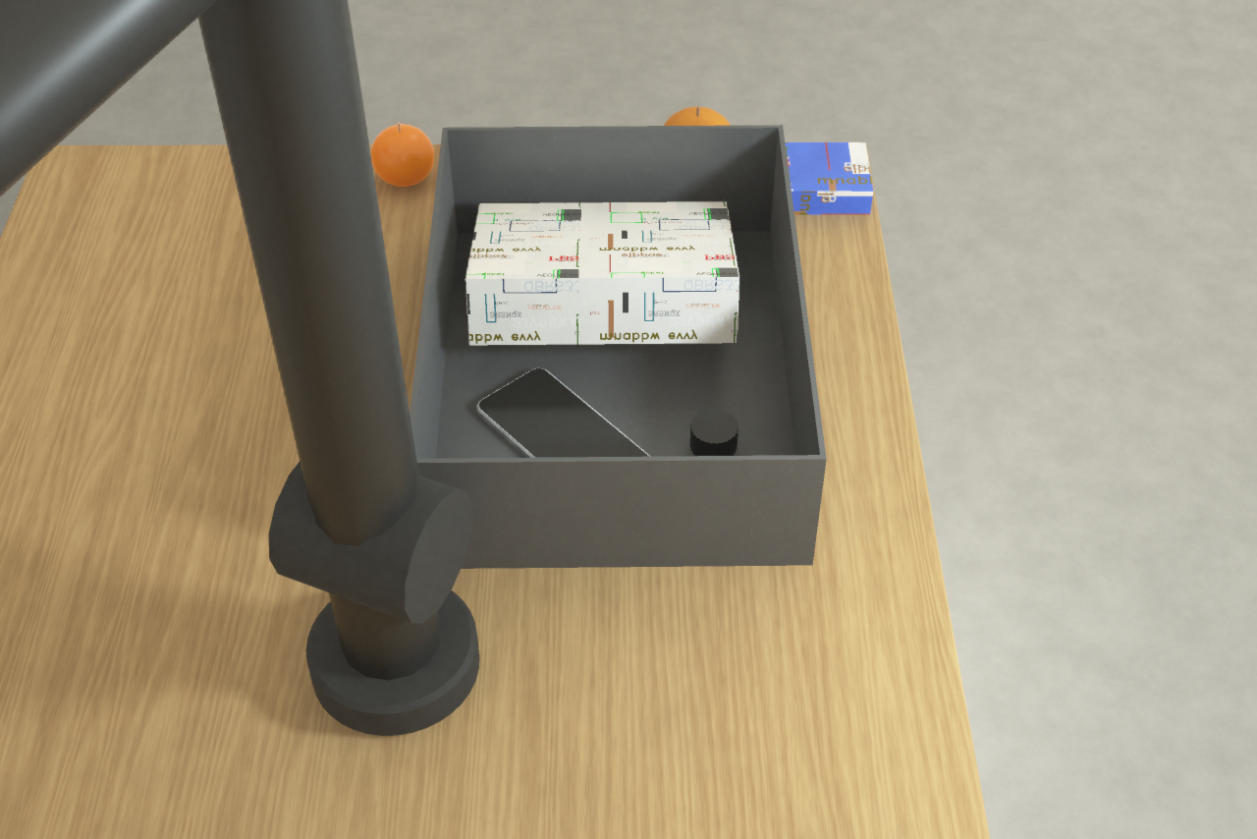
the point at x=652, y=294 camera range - 1.31m
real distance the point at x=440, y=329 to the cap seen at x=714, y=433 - 0.25m
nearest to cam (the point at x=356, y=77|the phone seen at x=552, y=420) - the point at x=356, y=77
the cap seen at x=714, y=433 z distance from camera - 1.29m
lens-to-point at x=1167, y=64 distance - 3.16m
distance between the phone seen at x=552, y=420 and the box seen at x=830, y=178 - 0.39m
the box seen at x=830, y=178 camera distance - 1.52m
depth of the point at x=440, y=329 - 1.35m
